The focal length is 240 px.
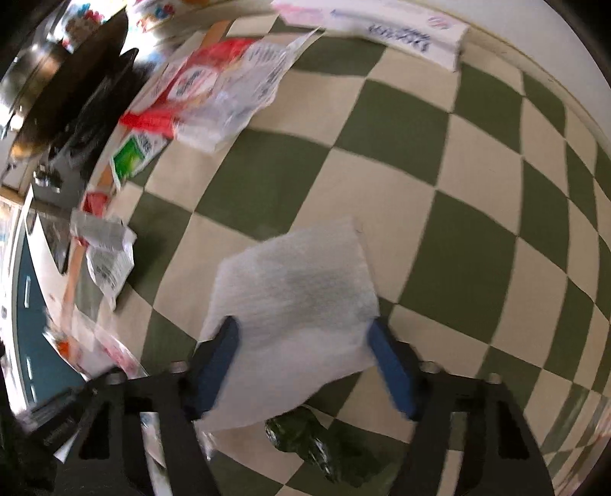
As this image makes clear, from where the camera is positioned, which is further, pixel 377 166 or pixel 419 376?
pixel 377 166

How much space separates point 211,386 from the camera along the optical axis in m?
0.08

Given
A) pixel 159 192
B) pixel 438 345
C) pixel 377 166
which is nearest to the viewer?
pixel 438 345

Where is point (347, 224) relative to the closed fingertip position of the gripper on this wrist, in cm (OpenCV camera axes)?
(2.5, -5.7, 0.9)

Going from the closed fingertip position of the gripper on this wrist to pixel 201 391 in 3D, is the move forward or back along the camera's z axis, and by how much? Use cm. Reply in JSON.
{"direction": "back", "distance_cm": 5.9}

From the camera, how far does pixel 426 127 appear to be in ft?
0.46

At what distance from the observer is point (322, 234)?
141mm

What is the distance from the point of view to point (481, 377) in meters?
0.11

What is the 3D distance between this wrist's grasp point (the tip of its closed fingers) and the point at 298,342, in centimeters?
1.1

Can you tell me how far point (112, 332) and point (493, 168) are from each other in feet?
1.17

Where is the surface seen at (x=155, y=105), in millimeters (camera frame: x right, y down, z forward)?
(-178, -186, 196)

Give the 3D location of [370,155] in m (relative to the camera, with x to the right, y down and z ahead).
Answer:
(0.046, -0.071, 0.145)

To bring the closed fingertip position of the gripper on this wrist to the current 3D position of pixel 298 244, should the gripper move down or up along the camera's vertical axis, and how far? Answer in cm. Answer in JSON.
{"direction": "up", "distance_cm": 4.5}

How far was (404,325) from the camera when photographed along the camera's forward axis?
125 millimetres

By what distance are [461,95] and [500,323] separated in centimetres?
19.4

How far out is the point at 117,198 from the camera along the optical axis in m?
0.18

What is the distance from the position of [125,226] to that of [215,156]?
0.320ft

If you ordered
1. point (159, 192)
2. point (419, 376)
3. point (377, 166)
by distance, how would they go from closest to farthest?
point (419, 376)
point (377, 166)
point (159, 192)

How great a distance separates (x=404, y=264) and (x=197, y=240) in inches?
5.41

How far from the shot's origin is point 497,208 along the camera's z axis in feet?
0.41

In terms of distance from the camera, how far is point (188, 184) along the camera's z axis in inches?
6.51

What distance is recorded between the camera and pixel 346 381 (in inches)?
4.91

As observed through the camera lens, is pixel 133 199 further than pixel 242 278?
Yes

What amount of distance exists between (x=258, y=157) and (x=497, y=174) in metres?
0.18

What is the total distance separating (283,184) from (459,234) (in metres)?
0.12

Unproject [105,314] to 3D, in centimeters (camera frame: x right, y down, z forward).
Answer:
(-19.1, 5.4, 16.3)
